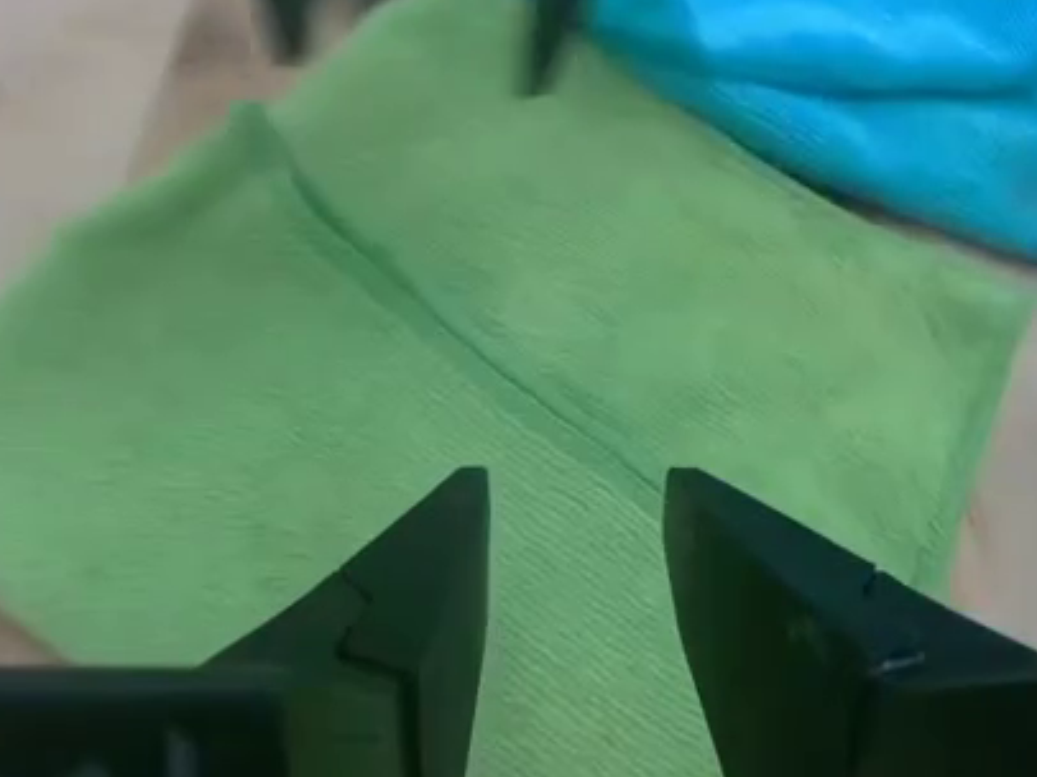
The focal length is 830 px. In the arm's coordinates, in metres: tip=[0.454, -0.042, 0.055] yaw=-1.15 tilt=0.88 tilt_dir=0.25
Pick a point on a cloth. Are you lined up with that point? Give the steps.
Cloth: at (448, 274)
Going straight down, the gripper lands at: (484, 606)
Offset right in the picture ≈ -0.010 m
Offset up in the picture ≈ 0.079 m
Picture right, in the arm's axes = (cos(yaw), sin(yaw)) = (cos(-1.15), sin(-1.15)) = (0.408, -0.913)
Picture up, in the arm's axes = (-sin(yaw), cos(yaw)) = (0.913, 0.408)
Move = offset right × picture right + offset up × picture up = -0.010 × (0.408, -0.913) + 0.079 × (0.913, 0.408) = (0.068, 0.041) m
New position = tip + move = (0.454, -0.042) + (0.068, 0.041) = (0.522, -0.001) m
Length of the move = √(0.068² + 0.041²) = 0.079 m
Lined up (within 0.02 m)? 0.079 ≥ 0.02, so no
